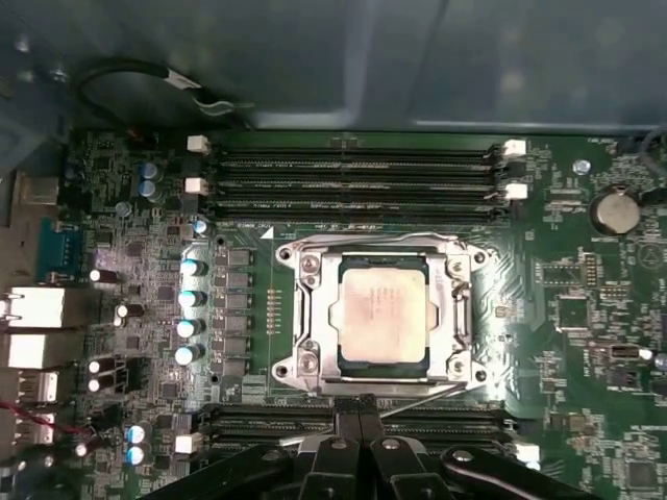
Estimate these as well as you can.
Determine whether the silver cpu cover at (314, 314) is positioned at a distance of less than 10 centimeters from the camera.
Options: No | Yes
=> No
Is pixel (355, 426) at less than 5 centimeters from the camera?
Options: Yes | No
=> No
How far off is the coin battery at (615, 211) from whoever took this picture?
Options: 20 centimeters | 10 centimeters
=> 20 centimeters
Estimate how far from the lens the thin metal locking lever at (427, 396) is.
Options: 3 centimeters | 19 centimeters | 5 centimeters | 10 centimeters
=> 19 centimeters
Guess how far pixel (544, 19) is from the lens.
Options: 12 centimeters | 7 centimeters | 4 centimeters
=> 12 centimeters
